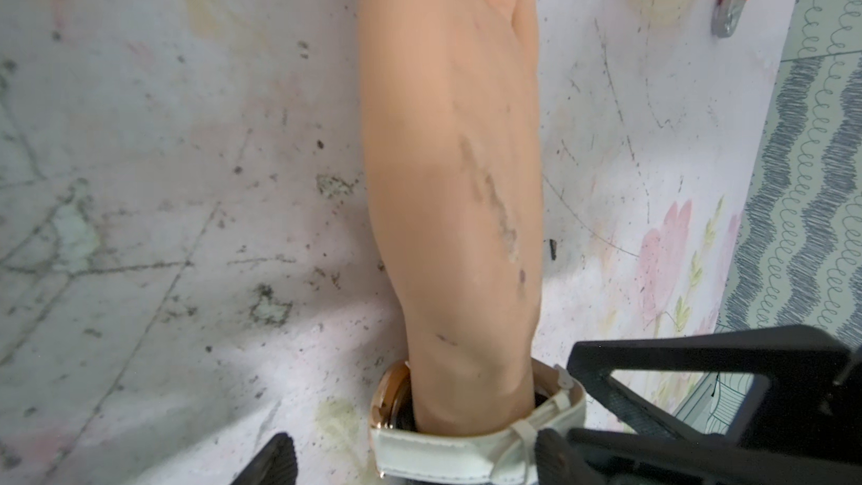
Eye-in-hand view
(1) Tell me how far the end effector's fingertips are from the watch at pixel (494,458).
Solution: The gap is 2.4 centimetres.
